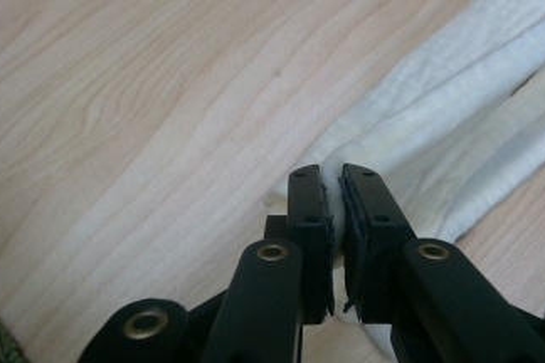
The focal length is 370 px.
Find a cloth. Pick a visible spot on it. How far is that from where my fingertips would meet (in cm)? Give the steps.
Where the fingertips would meet: at (337, 208), depth ≈ 11.2 cm
Cloth: at (492, 96), depth ≈ 16.1 cm
Ahead = object depth - fingertip depth = 16.1 - 11.2 = 4.9 cm
Right of the fingertips ≈ 7.3 cm
Down from the fingertips ≈ -4.9 cm
Total distance = sqrt(ahead^2 + right^2 + down^2) = sqrt(4.9^2 + 7.3^2 + (-4.9)^2) = 10.1 cm
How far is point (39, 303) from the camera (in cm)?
14.7
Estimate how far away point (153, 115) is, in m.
0.174
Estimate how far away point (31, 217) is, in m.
0.159
